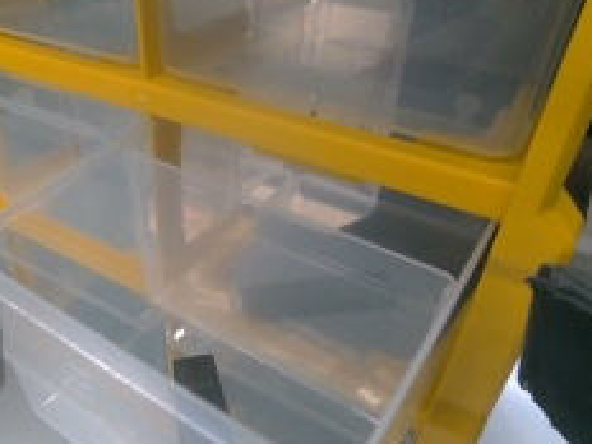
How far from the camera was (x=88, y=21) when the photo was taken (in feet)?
0.643

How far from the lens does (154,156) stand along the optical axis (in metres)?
0.206

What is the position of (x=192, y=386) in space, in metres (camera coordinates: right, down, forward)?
(-0.037, 0.058, 0.192)

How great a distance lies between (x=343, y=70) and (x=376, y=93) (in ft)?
0.038

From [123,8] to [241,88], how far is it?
5.1 centimetres

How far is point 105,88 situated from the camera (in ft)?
0.652

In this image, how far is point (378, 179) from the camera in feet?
0.536

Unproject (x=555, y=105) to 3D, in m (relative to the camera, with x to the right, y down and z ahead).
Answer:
(0.059, -0.027, 0.139)

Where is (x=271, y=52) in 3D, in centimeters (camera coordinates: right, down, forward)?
(-0.8, -5.1, 17.1)

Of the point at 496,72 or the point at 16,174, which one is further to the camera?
the point at 16,174

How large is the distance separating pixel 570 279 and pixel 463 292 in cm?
6.6

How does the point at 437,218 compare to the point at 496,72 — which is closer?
the point at 496,72

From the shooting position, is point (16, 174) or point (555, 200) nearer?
point (555, 200)

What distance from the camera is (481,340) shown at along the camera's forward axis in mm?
175

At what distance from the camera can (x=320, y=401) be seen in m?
0.222

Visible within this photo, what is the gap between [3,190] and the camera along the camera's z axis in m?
0.280

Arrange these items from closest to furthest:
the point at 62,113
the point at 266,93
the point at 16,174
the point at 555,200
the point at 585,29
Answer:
the point at 585,29, the point at 555,200, the point at 266,93, the point at 62,113, the point at 16,174

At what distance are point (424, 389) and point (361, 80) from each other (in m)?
0.093

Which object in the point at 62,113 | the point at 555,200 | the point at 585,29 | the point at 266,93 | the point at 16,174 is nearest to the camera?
the point at 585,29

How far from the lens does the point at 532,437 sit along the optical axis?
334 millimetres

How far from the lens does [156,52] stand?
184mm

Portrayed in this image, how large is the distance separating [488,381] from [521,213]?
2.34 inches

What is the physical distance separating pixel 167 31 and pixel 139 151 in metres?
0.041
